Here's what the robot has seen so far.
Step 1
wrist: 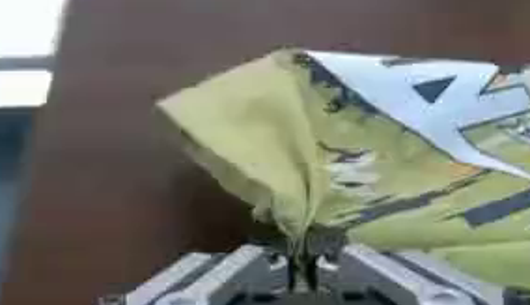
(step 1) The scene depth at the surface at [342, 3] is 37.4 cm.
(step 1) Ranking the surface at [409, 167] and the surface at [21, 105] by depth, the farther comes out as the surface at [21, 105].
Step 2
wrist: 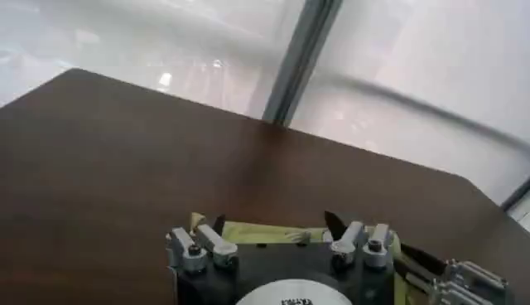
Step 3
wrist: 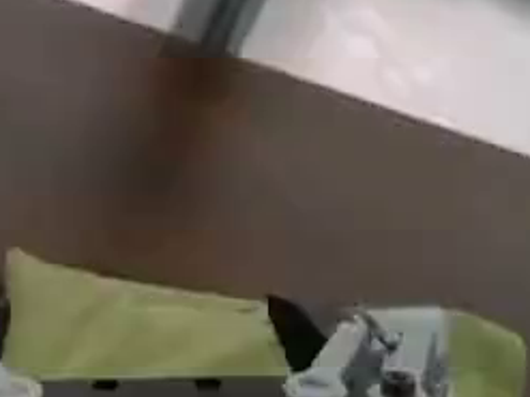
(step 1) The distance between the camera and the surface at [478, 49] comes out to 35.4 cm.
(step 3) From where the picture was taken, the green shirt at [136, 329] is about 34.3 cm away.
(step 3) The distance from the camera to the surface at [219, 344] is 36.0 cm.
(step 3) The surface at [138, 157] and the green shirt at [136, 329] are 17.9 cm apart.
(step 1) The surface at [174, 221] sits 29.0 cm from the camera.
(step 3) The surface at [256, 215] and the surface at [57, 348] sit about 21.8 cm from each other.
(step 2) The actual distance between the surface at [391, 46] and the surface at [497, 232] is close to 56.4 cm.
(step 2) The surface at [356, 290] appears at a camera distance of 11.5 cm.
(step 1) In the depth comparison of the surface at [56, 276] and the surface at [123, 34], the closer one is the surface at [56, 276].
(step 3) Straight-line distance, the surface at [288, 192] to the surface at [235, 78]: 16.5 cm.
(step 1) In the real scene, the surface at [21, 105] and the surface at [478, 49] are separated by 97.5 cm, point to point.
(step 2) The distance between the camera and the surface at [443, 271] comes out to 34.9 cm.
